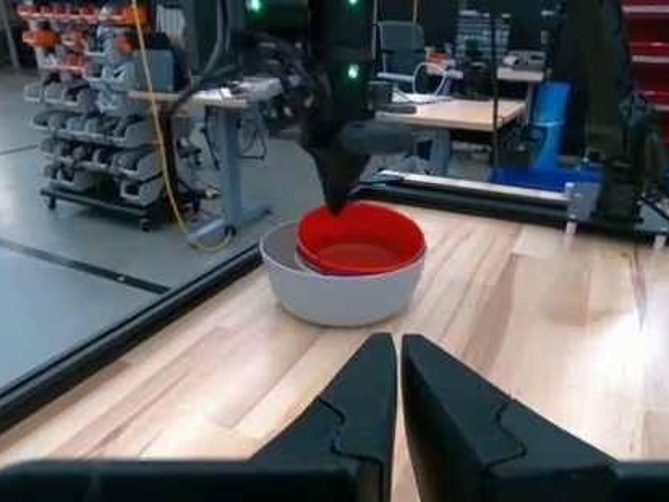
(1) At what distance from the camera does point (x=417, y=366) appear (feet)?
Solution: 0.3 feet
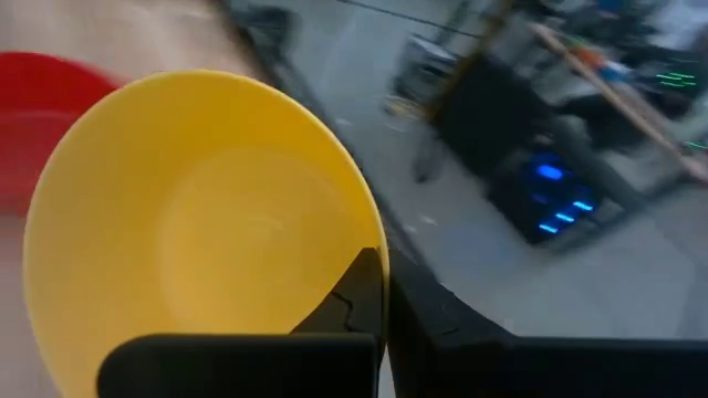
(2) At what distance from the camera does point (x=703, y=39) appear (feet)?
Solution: 7.5 feet
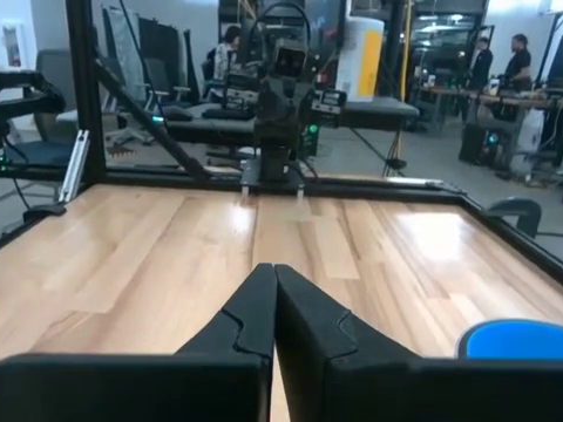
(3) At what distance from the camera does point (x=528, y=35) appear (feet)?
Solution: 13.6 feet
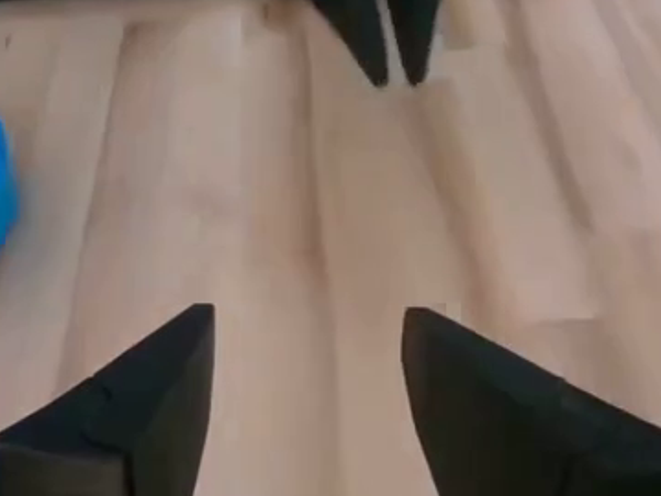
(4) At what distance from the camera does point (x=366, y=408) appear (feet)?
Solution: 0.9 feet
